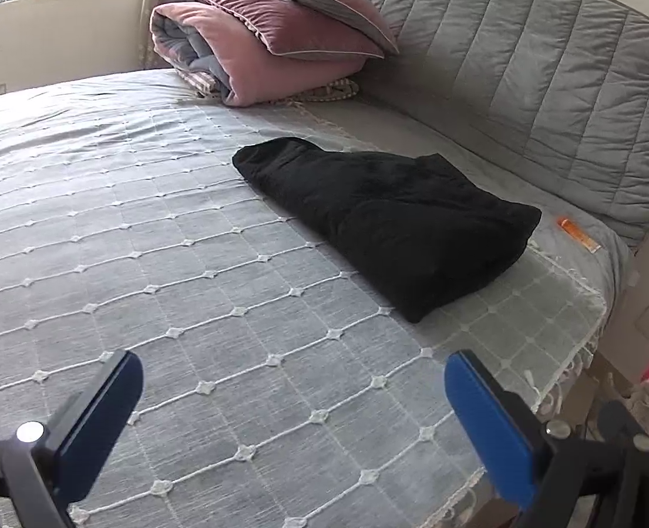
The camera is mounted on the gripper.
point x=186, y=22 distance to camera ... 91.2 cm
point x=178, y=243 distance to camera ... 42.8 cm
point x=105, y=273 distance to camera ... 36.0 cm
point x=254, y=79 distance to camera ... 87.3 cm
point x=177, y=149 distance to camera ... 65.0 cm
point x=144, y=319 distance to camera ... 32.7 cm
